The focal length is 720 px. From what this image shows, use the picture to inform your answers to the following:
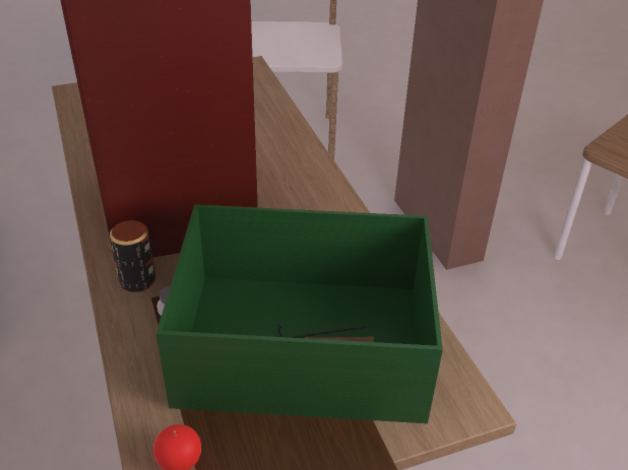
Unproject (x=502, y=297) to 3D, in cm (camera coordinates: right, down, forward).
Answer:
(64.4, 21.5, 246.7)

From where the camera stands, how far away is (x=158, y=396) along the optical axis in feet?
3.714

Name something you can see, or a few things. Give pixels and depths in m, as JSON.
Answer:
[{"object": "can", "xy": [133, 256], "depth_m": 1.250}]

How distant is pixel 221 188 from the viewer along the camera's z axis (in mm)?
1328

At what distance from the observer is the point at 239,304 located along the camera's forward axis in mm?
1289

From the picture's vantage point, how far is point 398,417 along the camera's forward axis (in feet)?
3.605

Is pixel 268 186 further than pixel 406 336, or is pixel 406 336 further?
pixel 268 186

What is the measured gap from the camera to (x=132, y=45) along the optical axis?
3.644ft

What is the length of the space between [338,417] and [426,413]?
0.133 metres

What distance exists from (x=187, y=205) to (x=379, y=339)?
1.409 ft

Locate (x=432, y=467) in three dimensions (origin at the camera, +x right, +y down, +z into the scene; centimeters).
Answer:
(32.1, 63.1, 195.6)

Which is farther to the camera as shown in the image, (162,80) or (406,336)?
(406,336)

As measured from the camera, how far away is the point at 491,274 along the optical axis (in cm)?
255.7

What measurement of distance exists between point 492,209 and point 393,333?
132.2cm

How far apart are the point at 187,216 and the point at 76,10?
0.431m

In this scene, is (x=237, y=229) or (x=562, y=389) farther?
(x=562, y=389)

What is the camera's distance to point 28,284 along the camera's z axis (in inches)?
97.00

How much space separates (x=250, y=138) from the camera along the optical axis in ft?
4.198
